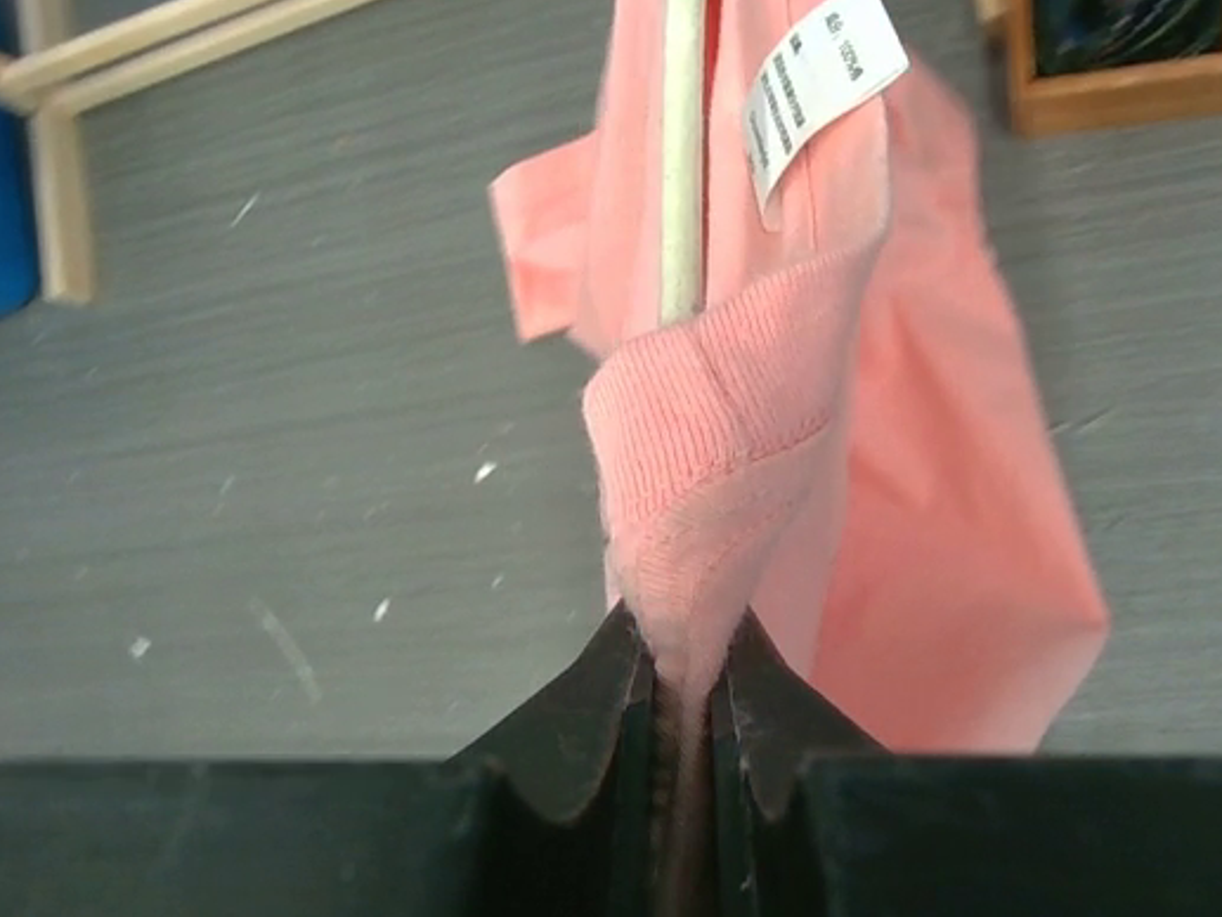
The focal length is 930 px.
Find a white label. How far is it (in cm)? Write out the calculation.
Position in the image: (837, 57)
Edge pixels: (747, 150), (884, 13)
Size in the image = sqrt((884 - 747)**2 + (150 - 13)**2) = 194 px
Actual size ~ 3.0 cm
Depth = focal length * actual size / size in the image = 930 * 3.0 / 194 = 14.4 cm
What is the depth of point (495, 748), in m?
0.085
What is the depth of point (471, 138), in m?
0.535
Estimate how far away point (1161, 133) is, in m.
0.428
